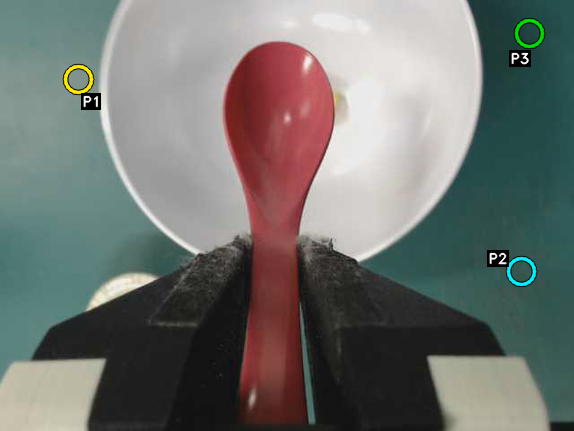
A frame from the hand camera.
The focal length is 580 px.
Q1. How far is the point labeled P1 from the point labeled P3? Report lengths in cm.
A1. about 23.4 cm

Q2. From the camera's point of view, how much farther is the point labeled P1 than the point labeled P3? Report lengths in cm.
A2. about 4.6 cm

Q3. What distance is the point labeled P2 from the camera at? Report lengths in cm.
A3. about 28.3 cm

